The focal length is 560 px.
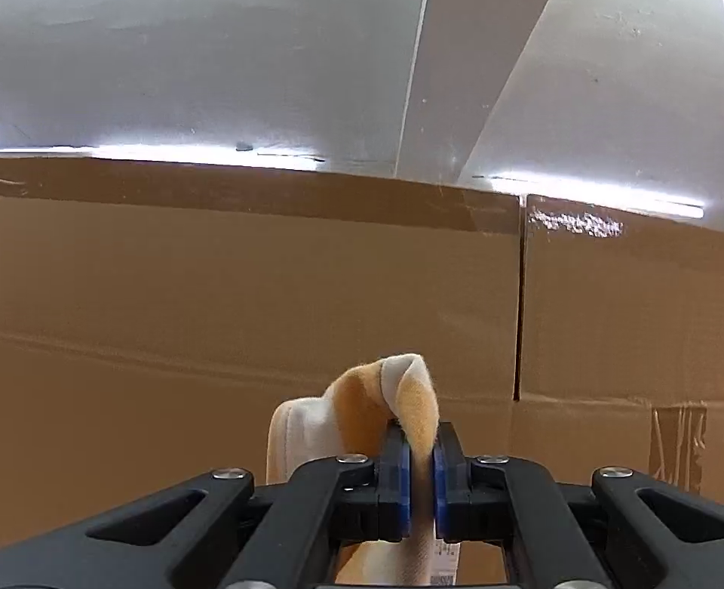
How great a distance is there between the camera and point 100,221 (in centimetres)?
41.9

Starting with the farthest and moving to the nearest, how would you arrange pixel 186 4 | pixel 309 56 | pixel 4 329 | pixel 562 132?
pixel 562 132, pixel 309 56, pixel 186 4, pixel 4 329

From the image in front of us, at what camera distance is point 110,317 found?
406 mm

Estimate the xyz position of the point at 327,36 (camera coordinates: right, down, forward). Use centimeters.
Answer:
(-11.6, -76.1, 152.8)

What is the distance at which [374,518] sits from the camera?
89 mm

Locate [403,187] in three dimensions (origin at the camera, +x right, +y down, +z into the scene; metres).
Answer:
(0.032, -0.085, 0.436)

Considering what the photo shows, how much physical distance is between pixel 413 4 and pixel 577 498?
1.50 metres

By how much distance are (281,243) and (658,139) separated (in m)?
2.04

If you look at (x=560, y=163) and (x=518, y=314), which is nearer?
(x=518, y=314)

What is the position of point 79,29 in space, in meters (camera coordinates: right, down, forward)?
(-0.933, -0.846, 1.487)

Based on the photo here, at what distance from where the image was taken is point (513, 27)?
3.829 feet

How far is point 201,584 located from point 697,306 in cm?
49.8

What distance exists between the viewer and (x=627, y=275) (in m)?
0.43

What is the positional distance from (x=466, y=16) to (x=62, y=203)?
40.43 inches

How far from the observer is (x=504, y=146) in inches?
87.33

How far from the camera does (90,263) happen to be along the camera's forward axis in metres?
0.41

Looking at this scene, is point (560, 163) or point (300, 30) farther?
point (560, 163)

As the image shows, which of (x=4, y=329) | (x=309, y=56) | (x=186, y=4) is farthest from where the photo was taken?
(x=309, y=56)

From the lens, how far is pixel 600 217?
44.0 centimetres

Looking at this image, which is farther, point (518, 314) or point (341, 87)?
point (341, 87)

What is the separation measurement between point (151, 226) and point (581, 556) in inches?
16.43

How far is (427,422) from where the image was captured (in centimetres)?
12.1

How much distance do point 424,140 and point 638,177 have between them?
111.0 cm
